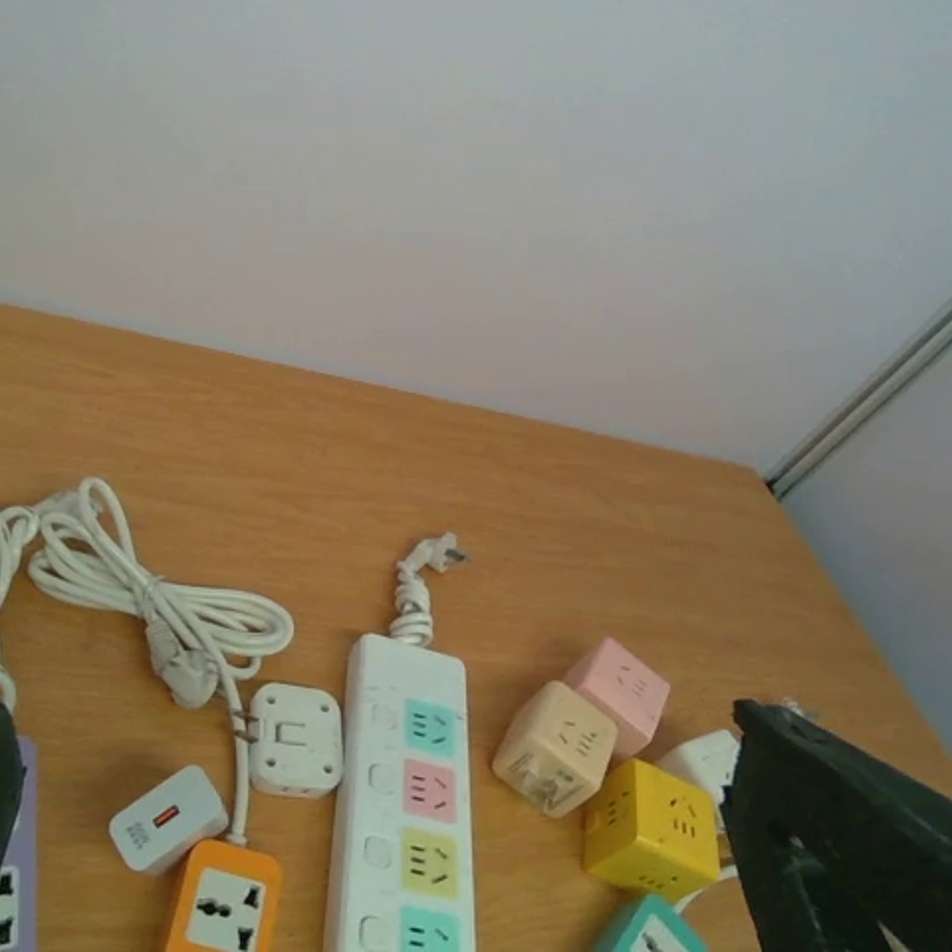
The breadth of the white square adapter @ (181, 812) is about 3cm.
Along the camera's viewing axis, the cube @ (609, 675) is 54cm out.
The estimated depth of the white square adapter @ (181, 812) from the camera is 37cm.
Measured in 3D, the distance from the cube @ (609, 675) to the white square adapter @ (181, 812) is 31cm.
